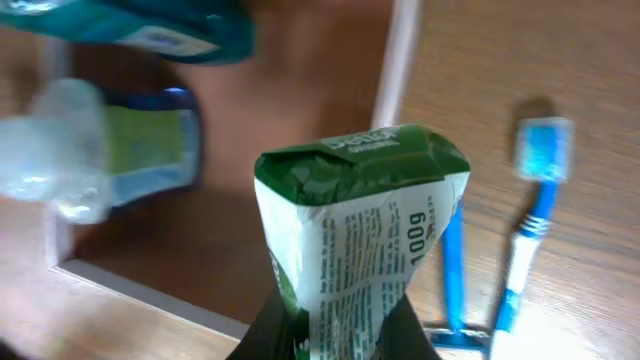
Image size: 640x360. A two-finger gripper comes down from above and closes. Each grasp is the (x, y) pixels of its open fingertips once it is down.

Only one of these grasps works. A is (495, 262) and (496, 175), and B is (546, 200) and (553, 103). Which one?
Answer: B

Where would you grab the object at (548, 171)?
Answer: [[495, 158], [590, 148]]

